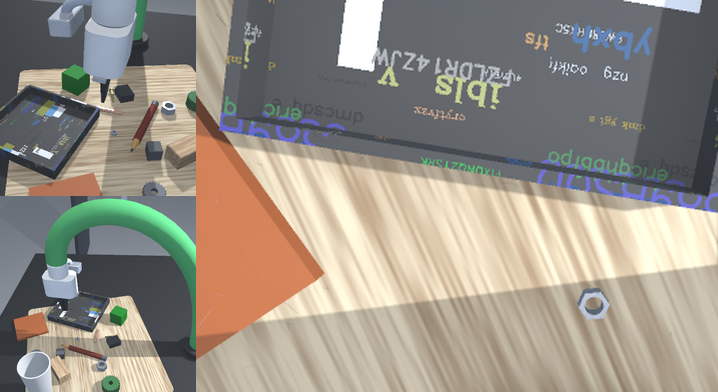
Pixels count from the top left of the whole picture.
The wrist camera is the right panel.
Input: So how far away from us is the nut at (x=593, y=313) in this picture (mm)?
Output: 199
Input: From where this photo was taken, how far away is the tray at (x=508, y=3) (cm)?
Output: 18.5
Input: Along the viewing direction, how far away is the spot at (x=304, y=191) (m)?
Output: 0.207
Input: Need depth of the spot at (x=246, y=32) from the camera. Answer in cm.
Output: 18.0
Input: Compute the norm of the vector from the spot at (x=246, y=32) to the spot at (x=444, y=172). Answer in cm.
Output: 7.7
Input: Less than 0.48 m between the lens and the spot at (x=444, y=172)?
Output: yep
